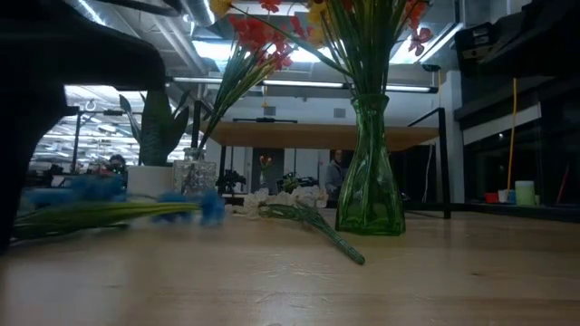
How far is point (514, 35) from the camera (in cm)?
26.0
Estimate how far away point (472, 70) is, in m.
0.350
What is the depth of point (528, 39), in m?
0.238
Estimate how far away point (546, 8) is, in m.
0.268
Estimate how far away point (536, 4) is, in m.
0.276
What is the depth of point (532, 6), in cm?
27.9
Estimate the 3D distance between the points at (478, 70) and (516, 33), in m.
0.090
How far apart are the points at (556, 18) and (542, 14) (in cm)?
5.0
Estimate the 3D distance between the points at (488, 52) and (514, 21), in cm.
5.2
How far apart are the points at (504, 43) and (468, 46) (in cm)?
8.8
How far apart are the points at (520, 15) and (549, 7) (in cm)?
2.3
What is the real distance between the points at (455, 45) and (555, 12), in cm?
10.8
